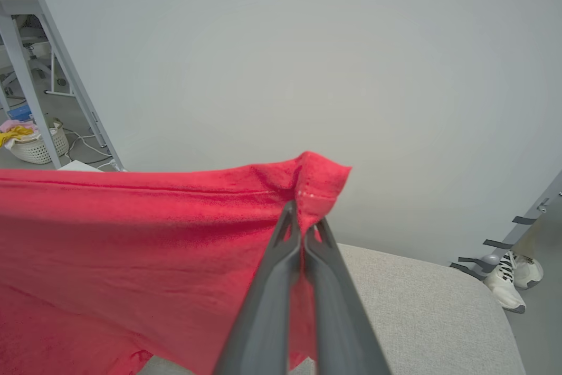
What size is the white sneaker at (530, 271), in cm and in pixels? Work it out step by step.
Actual size ≈ 9.5 cm
Edges: (514, 272), (543, 271)
Size in the image = √((543 - 514)² + (272 - 271)²) = 29 px
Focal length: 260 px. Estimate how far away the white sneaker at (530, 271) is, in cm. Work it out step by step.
Depth = focal length × actual size / size in the image = 260 × 9.5 / 29 = 85.2 cm
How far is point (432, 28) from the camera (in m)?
0.41
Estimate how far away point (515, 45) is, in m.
0.39
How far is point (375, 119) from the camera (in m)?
0.53
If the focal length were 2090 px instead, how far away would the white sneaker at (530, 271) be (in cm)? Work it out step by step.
Depth = focal length × actual size / size in the image = 2090 × 9.5 / 29 = 684.7 cm
